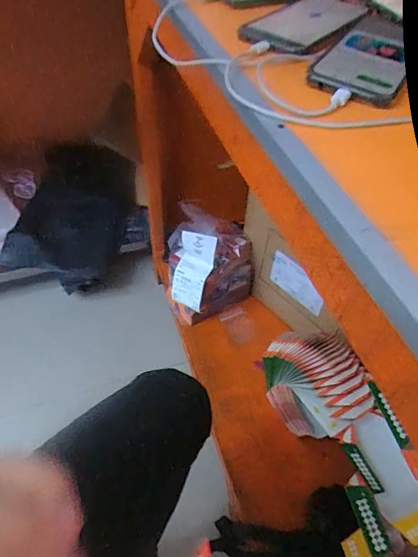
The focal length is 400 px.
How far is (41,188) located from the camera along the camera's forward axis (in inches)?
51.31

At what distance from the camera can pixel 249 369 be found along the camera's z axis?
0.970 meters

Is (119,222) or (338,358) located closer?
(338,358)

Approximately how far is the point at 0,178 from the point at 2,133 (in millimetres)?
189

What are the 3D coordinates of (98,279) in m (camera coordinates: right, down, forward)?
(-0.332, 0.002, 1.224)

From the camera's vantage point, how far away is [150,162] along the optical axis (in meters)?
1.197

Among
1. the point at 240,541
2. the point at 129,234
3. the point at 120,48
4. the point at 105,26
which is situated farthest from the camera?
the point at 129,234

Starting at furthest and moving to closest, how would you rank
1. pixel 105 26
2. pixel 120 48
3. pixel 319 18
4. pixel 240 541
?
1. pixel 120 48
2. pixel 105 26
3. pixel 240 541
4. pixel 319 18

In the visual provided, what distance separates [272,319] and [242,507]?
421mm

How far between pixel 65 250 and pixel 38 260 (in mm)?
82

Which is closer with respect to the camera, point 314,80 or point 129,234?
point 314,80

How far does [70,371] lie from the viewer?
1.304 m

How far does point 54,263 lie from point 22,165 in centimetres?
35.2

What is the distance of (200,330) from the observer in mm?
1036

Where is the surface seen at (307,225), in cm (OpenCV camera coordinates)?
(20.8, -11.1, 84.6)

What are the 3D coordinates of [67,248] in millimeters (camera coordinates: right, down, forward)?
(-424, -91, 1221)

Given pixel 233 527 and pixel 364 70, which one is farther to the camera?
pixel 233 527

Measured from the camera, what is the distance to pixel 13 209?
1206 mm

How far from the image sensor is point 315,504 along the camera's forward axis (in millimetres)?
757

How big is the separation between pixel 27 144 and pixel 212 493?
42.18 inches

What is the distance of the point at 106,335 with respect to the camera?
50.84 inches

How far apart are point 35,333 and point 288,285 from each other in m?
0.815

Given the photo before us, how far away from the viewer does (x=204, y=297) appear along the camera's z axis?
953 millimetres
